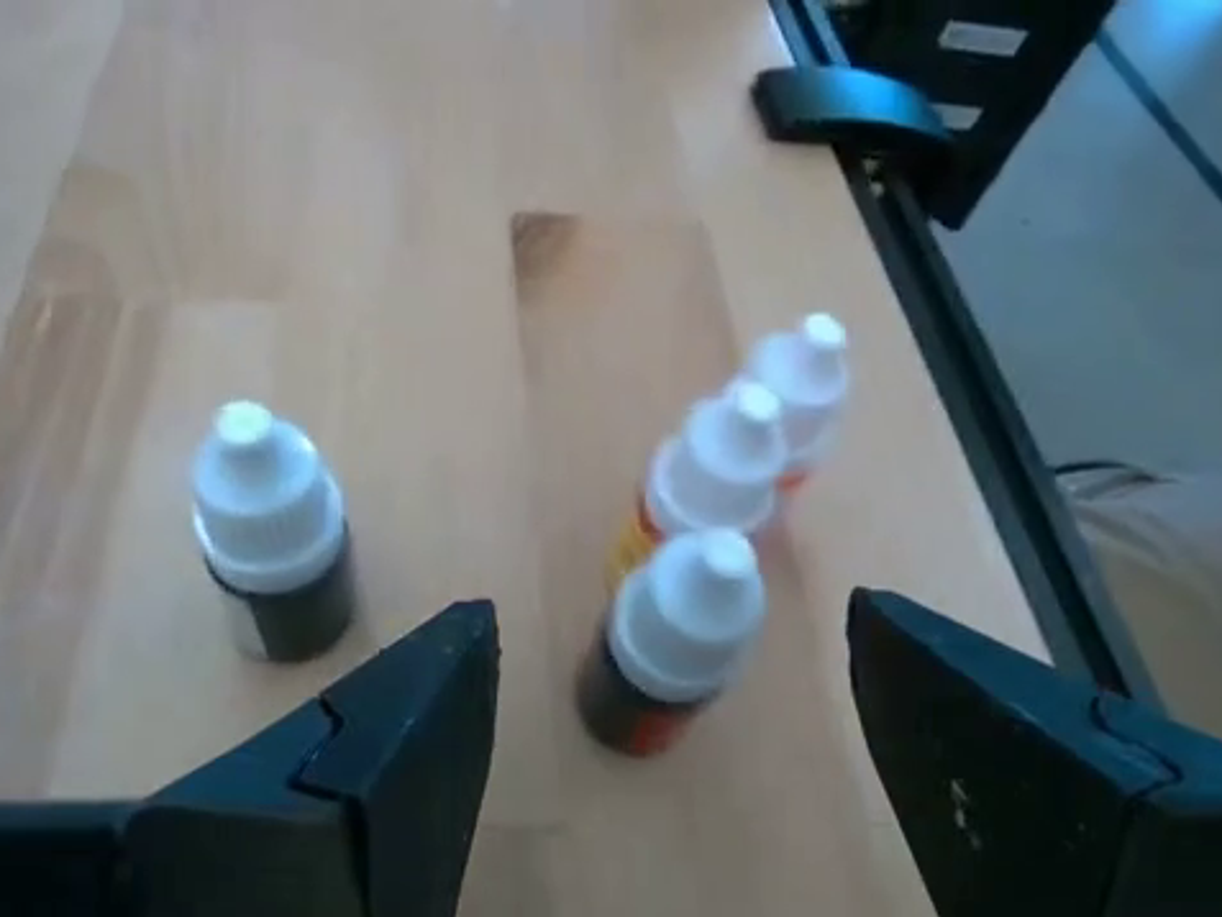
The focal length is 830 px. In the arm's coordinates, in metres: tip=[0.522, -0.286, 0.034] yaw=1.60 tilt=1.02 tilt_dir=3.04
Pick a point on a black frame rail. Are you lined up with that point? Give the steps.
Black frame rail: at (920, 244)
Spot straight below the gripper: (667, 614)
Gap right in the image ≈ 0.082 m
Gap up in the image ≈ 0.125 m
Image right, in the arm's axes = (cos(yaw), sin(yaw)) = (cos(1.60), sin(1.60)) = (-0.029, 1.000)
Image up, in the arm's axes = (-sin(yaw), cos(yaw)) = (-1.000, -0.029)
Move = gap right × image right + gap up × image up = 0.082 × (-0.029, 1.000) + 0.125 × (-1.000, -0.029) = (-0.127, 0.078) m
Target = tip + move = (0.522, -0.286) + (-0.127, 0.078) = (0.395, -0.208) m
Distance to move = √((-0.127)² + 0.078²) = 0.149 m
Lined up (within 0.02 m)? 0.149 ≥ 0.02, so no
